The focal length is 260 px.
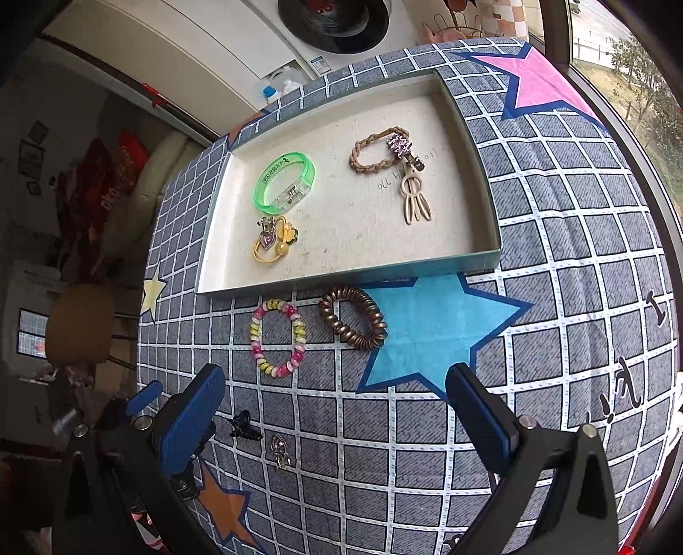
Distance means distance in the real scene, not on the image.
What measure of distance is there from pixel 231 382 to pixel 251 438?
67mm

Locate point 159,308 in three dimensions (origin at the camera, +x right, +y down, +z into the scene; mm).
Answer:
(-302, 30, 381)

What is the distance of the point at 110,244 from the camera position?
1.214 meters

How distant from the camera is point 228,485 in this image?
232mm

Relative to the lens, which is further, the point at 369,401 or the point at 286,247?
the point at 286,247

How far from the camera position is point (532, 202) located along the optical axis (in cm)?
14.9

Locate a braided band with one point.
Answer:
(375, 155)

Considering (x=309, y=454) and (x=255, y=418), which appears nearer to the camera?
(x=309, y=454)

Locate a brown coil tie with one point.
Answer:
(353, 325)

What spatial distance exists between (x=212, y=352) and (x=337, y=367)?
166 millimetres

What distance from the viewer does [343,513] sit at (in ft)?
0.548

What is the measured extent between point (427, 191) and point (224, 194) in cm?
25.4

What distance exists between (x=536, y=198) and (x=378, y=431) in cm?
21.5

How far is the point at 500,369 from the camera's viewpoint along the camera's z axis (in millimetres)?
145

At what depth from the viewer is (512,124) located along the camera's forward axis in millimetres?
164

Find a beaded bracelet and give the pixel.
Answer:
(278, 337)

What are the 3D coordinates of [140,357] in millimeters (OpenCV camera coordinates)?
(-376, 128, 396)

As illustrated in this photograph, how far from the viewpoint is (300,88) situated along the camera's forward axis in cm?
32.0

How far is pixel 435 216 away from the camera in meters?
0.186

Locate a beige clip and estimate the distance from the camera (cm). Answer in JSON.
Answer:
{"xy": [414, 201], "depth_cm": 19.4}

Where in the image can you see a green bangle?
[285, 182]

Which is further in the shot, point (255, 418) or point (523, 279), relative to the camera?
point (255, 418)

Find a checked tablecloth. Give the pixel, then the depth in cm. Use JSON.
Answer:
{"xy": [555, 308], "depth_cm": 13.1}
